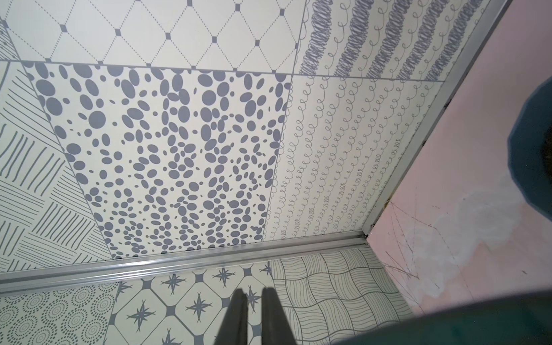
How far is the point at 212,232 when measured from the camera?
0.494m

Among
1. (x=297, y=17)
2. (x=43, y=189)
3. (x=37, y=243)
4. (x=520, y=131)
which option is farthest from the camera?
(x=37, y=243)

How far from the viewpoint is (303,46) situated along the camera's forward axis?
1.037 ft

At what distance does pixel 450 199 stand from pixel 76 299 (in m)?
0.716

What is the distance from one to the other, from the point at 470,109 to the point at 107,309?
2.339ft

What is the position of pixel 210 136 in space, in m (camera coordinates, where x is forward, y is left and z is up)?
(0.356, 0.108, 0.055)

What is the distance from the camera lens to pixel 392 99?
0.411m

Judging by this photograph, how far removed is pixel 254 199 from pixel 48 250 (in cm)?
41.7

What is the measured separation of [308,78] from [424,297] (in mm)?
432

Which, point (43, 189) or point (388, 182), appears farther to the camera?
point (388, 182)

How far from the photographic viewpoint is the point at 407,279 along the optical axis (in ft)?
1.582

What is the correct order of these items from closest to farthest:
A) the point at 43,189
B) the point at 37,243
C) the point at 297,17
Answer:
the point at 297,17
the point at 43,189
the point at 37,243

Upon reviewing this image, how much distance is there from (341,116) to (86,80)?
378mm

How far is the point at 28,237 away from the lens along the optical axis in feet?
1.216

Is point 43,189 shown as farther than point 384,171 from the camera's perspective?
No

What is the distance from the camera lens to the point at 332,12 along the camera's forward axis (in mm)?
301

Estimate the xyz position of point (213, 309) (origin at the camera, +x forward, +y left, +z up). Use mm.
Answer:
(455, 133, -265)

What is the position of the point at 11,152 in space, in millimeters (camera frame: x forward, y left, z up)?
(285, 379, 26)

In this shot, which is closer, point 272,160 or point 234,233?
point 272,160

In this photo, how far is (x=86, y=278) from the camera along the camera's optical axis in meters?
0.425

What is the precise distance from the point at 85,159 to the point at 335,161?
1.433 ft

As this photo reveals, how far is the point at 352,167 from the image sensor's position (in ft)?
1.594

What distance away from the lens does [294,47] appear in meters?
0.312
